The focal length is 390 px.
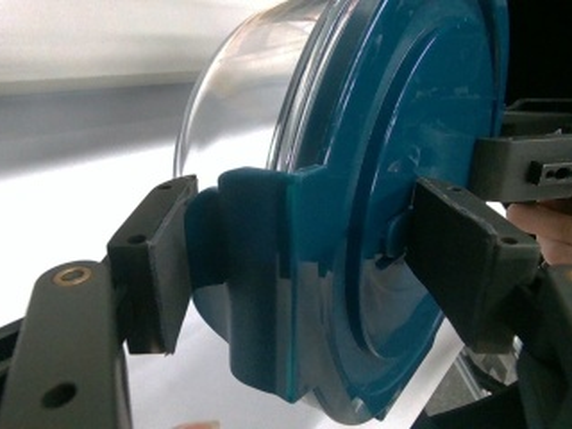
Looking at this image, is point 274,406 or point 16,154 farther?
point 274,406

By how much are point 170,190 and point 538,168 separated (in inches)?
5.14

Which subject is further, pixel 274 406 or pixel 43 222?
pixel 274 406

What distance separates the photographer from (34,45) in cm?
21.2

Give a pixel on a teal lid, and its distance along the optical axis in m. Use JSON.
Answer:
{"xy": [401, 179], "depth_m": 0.104}

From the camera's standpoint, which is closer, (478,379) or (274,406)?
(274,406)

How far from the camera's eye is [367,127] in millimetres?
89

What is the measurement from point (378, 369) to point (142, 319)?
80 mm

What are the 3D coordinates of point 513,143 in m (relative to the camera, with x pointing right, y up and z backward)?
(0.081, 0.025, -0.138)

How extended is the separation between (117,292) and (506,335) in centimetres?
7.9

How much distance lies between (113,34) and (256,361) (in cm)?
24.2

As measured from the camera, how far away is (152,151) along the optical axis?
0.248 meters

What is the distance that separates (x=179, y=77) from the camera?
0.273 meters

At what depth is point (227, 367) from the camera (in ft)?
0.715

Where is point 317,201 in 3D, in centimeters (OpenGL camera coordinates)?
(0.6, 0.3, -8.1)

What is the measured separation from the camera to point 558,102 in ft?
0.718

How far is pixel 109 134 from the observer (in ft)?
0.767

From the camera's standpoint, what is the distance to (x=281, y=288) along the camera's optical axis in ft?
0.270
